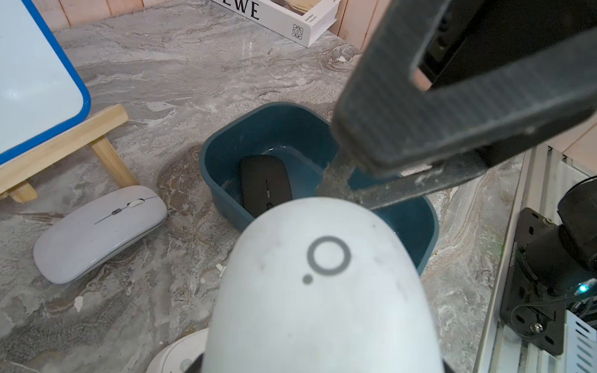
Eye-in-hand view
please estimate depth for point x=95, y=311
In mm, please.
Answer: approximately 255 millimetres
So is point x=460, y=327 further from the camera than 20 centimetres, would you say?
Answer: yes
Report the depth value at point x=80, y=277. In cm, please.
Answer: approximately 25.9 centimetres
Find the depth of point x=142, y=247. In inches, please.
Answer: approximately 11.5 inches
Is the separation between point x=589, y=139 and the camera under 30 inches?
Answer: yes
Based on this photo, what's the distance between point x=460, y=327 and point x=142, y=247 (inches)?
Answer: approximately 13.4 inches
